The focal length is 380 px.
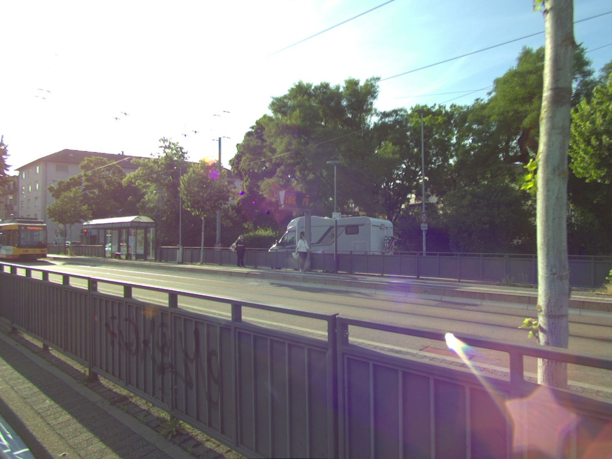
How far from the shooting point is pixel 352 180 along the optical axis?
24262mm

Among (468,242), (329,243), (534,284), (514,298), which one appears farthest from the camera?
(468,242)

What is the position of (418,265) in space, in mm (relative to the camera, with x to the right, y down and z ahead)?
(4013, 1256, 13828)

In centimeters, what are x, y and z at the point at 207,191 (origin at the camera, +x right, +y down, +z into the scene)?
(-539, -204, 2062)

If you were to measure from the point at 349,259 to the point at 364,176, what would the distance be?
374 inches

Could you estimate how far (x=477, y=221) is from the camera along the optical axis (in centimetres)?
1946

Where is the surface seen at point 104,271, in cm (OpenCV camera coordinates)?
(-1155, 231, 2145)

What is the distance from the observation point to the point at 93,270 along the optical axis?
21.9 meters

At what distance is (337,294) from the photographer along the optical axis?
38.9 ft

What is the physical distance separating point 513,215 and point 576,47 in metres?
20.2

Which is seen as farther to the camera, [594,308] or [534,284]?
[534,284]

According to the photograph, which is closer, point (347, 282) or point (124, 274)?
point (347, 282)

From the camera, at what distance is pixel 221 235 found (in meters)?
39.5

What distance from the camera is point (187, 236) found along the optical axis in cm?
3769

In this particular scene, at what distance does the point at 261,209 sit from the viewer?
141ft

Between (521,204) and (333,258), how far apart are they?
35.8 feet

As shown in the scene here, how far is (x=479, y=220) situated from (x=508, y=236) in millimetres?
2051

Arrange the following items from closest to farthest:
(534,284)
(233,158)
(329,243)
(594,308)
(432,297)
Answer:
(594,308)
(432,297)
(534,284)
(329,243)
(233,158)

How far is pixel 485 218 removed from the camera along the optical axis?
19.1m

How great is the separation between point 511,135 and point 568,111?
19.2 metres

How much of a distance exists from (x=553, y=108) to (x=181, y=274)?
18.3 metres

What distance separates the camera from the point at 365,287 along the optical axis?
12.0 meters

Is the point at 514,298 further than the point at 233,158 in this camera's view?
No
